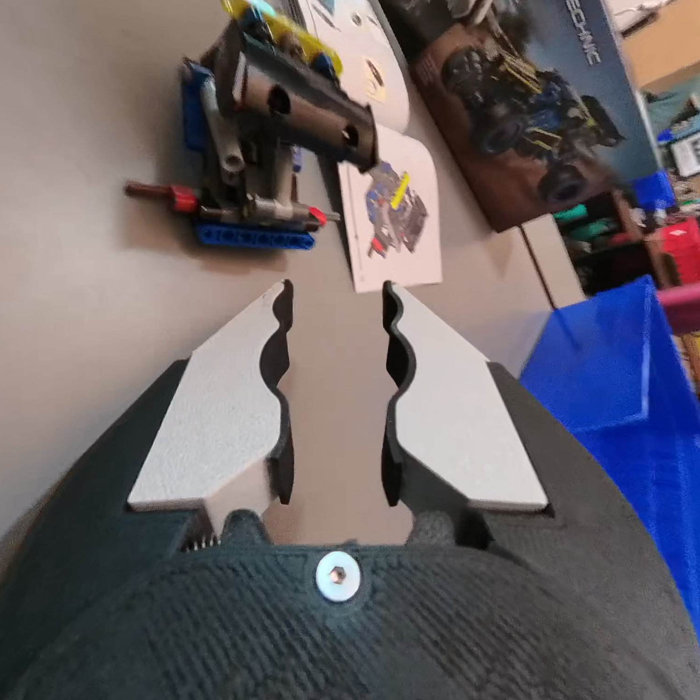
Prompt: Depth estimate for point <122, 249>, please. I need it in cm. Format: JSON
Response: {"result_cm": 13.6}

Prompt: What's the distance from my viewpoint to point <33, 135>? I need it in cm. Format: JSON
Response: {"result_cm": 12.0}

Prompt: How far does the camera sit from point <24, 151>? I need it in cm. Format: JSON
Response: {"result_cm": 11.8}

Prompt: How long would a straight line from point <408, 53> to point <112, 380> be? I need it in cm. Format: JSON
Response: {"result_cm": 37.0}

